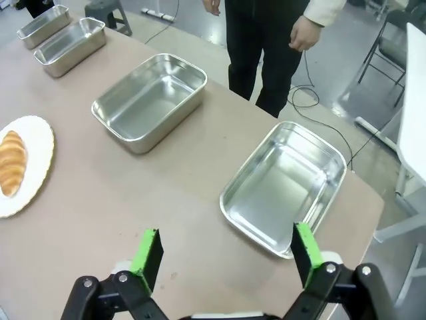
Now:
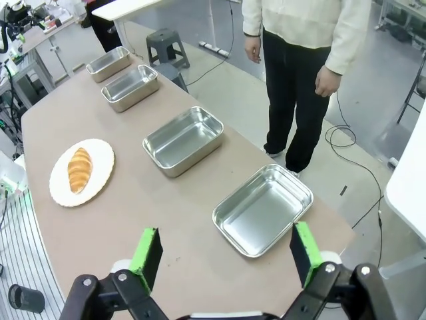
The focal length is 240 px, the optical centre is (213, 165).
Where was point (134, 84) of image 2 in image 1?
[75, 42]
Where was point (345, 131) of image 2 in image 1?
[307, 91]
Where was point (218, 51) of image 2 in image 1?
[162, 16]
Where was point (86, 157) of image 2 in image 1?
[17, 141]
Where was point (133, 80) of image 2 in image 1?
[73, 37]
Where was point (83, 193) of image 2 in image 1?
[19, 193]
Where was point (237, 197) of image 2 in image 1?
[245, 172]
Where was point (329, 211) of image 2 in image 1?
[354, 178]
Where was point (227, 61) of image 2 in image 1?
[172, 26]
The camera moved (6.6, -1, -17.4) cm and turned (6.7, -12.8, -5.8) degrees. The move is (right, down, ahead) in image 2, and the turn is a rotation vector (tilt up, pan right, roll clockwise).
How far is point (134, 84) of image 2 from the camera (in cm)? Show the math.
In image 1: (75, 42)
Lens distortion: too large to triangulate
Depth ≈ 80.8 cm
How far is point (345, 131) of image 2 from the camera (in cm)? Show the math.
In image 1: (307, 91)
Lens distortion: too large to triangulate
Depth ≈ 167.3 cm
